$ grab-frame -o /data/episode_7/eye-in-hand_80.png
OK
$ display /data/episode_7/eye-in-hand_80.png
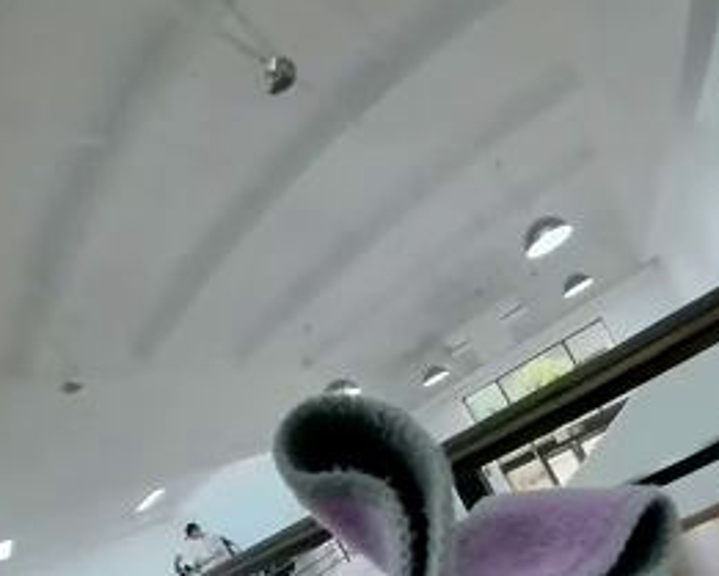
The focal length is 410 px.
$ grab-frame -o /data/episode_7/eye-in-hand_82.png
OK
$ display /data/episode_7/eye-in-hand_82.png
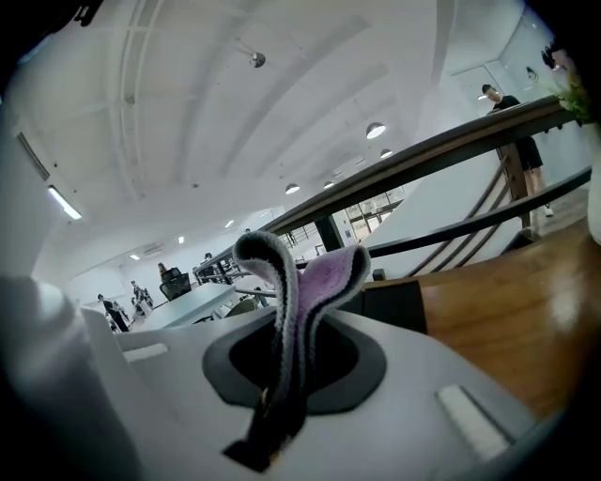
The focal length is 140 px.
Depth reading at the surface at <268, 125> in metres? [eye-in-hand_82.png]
3.45

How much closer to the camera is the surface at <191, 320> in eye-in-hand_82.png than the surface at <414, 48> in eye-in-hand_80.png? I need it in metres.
3.08

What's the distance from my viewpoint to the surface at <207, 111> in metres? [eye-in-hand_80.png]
3.47

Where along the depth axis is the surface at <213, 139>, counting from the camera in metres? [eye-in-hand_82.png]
3.06

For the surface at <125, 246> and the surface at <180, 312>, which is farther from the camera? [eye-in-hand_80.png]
surface at <180, 312>

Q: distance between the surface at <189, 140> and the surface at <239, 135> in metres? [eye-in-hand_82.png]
1.40

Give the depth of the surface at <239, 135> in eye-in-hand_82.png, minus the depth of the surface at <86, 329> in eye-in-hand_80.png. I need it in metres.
-1.13

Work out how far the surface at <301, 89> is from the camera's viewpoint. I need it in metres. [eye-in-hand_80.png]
3.71

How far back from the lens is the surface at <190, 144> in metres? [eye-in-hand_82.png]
2.76

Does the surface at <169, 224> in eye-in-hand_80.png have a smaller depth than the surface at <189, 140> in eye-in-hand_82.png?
no

